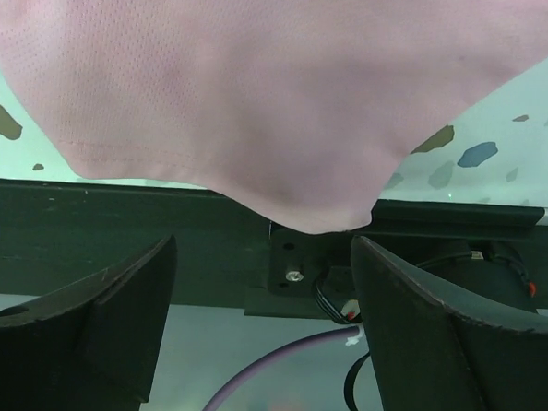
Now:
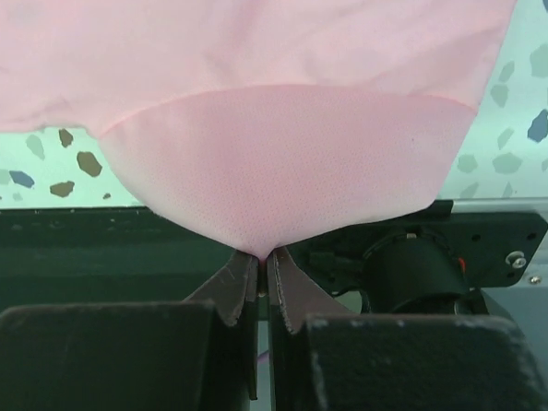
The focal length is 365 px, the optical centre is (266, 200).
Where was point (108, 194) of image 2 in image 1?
[40, 166]
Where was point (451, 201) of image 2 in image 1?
[542, 209]
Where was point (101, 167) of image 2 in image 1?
[20, 127]
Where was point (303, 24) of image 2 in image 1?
out of view
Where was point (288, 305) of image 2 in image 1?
on the gripper
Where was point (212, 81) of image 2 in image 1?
out of view
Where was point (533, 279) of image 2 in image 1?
out of view
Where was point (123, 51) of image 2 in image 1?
out of view
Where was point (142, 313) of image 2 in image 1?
on the gripper
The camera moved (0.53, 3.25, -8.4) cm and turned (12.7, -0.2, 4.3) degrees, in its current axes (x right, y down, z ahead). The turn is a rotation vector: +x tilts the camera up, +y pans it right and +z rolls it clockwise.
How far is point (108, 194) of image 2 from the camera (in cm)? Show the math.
In image 1: (40, 166)
Lens distortion: small
With the camera's turn undone = (40, 166) rotated by (-12.7, 0.2, -4.3) degrees = (41, 264)
Parallax in y = 264 - 194 = 70 px
Pixels from centre = 264 - 200 = 64 px
Depth = (focal length · move down - pixels from centre · move ahead) / parallax = (365 · 3.25 - 64 · (-8.4)) / 70 = (1186.25 - (-537.6)) / 70 = 1723.85 / 70 = 24.6 cm
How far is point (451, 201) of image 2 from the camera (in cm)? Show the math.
In image 1: (542, 209)
Lens distortion: small
With the camera's turn undone = (542, 209) rotated by (-12.7, 0.2, -4.3) degrees = (554, 270)
Parallax in x = 554 - 451 = 103 px
Pixels from centre = 554 - 266 = 288 px
Depth = (focal length · move right - pixels from centre · move ahead) / parallax = (365 · 0.53 - 288 · (-8.4)) / 103 = (193.45 - (-2419.2)) / 103 = 2612.65 / 103 = 25.4 cm
